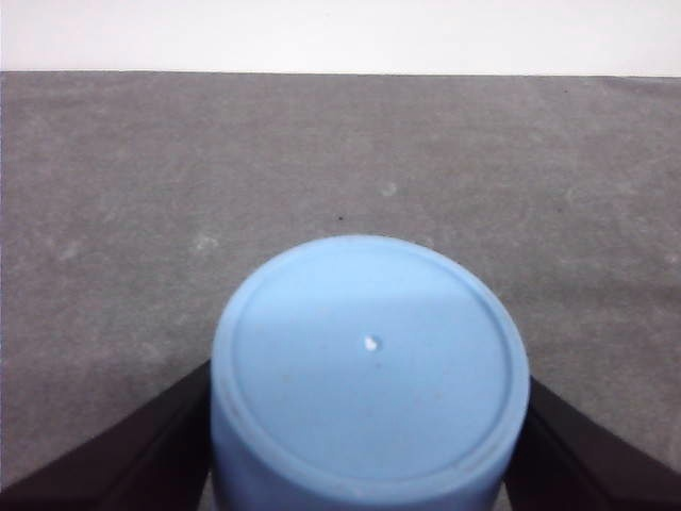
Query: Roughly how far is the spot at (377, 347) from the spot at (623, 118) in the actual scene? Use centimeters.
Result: Best guess: 39.1 centimeters.
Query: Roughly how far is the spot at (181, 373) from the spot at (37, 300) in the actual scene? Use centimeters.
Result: Best guess: 8.1 centimeters.
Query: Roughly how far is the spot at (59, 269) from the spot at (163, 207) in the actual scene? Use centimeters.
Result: Best guess: 6.2 centimeters.
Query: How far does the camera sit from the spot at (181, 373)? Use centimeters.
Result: About 20.3 centimeters.
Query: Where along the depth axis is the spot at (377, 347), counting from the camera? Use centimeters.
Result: I'd say 8.7 centimeters.
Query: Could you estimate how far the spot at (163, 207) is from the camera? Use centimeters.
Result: Looks like 27.6 centimeters.
